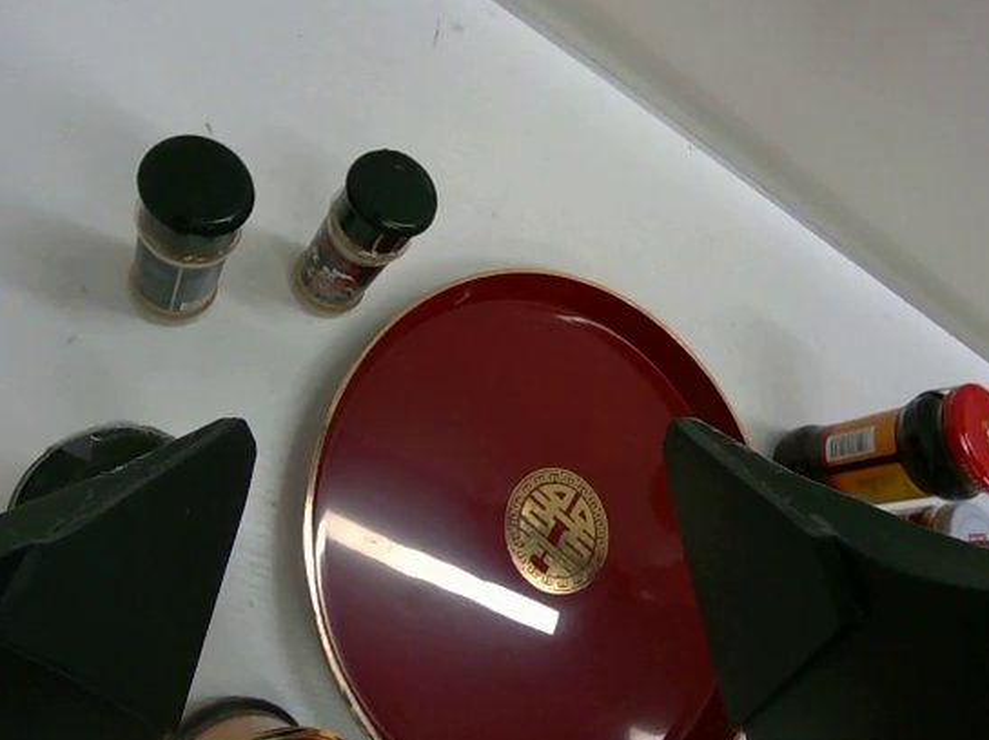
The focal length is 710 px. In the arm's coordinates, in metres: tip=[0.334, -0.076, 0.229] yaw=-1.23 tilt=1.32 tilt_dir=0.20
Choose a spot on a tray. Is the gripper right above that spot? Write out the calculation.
Tray: pixel (458, 438)
Going straight down, the gripper lands at: (237, 550)
Offset right in the image ≈ 0.109 m
Offset up in the image ≈ 0.068 m
Image right, in the arm's axes = (cos(yaw), sin(yaw)) = (cos(-1.23), sin(-1.23)) = (0.334, -0.942)
Image up, in the arm's axes = (-sin(yaw), cos(yaw)) = (0.942, 0.334)
Move = offset right × image right + offset up × image up = 0.109 × (0.334, -0.942) + 0.068 × (0.942, 0.334) = (0.100, -0.080) m
Goal = tip + move = (0.334, -0.076) + (0.100, -0.080) = (0.434, -0.156) m
Distance to move = √(0.100² + (-0.080)²) = 0.128 m
Lined up (within 0.02 m)? 0.128 ≥ 0.02, so no
